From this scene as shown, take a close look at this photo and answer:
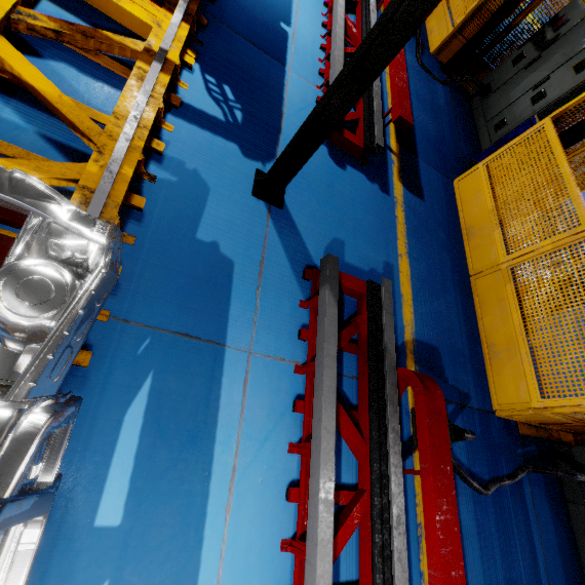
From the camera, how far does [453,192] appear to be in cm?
595

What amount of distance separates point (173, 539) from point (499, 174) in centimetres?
625

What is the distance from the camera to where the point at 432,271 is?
15.4ft

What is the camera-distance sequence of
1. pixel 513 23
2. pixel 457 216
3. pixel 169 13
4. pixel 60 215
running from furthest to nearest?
pixel 513 23 → pixel 457 216 → pixel 169 13 → pixel 60 215

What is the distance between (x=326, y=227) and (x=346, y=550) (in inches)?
121

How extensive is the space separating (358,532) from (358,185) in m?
3.88

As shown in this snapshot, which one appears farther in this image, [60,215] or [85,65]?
[85,65]

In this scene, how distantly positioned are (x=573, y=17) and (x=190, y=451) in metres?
9.77

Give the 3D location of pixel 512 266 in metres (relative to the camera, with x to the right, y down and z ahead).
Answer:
(3.07, -0.36, 4.72)

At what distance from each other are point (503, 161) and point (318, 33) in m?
3.58

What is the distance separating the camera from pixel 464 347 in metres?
4.46

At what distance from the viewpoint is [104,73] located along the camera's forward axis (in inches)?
117

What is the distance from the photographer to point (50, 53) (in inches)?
109

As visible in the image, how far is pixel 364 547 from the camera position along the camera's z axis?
253 centimetres

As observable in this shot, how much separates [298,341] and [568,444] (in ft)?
15.9

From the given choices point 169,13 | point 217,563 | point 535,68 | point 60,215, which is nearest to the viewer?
point 60,215

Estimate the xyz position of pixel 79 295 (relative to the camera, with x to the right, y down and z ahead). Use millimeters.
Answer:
(-803, 11, 1208)

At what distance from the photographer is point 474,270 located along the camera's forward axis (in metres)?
5.17

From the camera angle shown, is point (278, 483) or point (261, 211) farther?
point (261, 211)

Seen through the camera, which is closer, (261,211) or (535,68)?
(261,211)

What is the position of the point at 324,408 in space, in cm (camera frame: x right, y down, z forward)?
(25, 90, 250)

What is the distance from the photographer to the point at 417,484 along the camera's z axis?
321 centimetres

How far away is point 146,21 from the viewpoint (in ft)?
10.4
